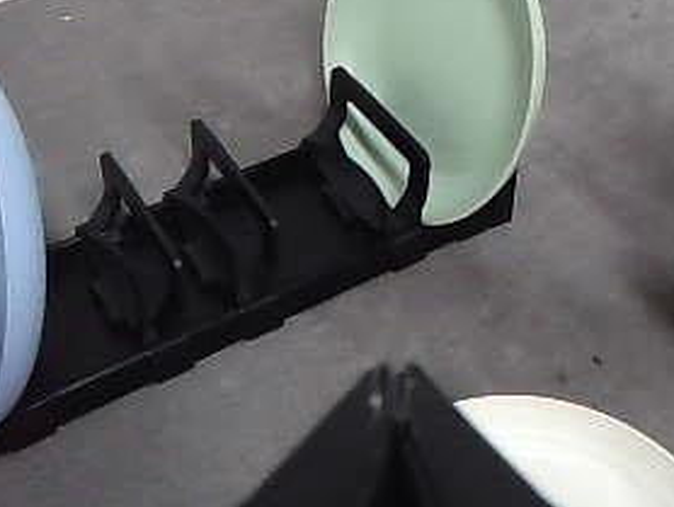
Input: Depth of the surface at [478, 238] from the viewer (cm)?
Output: ~69cm
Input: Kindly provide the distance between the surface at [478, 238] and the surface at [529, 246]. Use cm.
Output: ~3cm
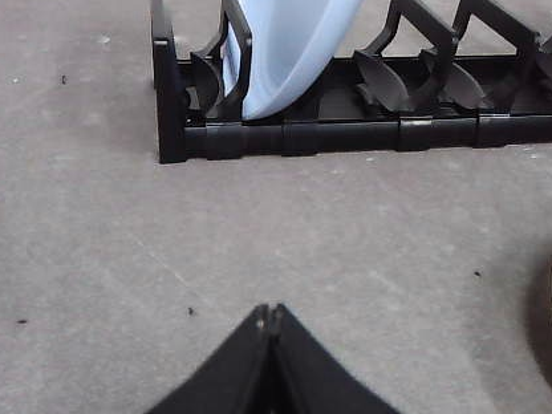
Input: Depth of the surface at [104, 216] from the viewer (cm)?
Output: ~33cm
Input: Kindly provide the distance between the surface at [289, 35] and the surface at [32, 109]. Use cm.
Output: ~18cm
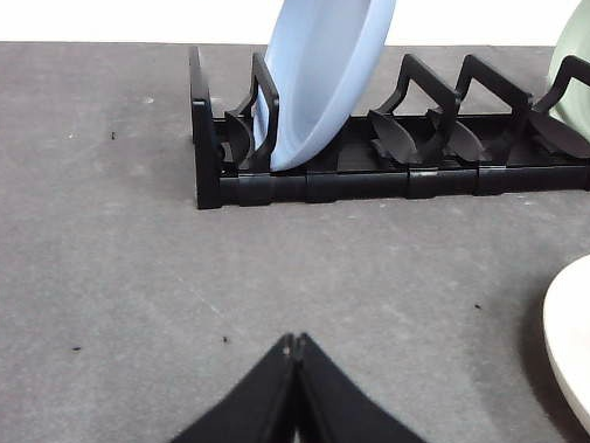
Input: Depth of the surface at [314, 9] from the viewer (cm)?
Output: ~43cm
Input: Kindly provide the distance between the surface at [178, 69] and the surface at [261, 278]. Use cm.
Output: ~37cm
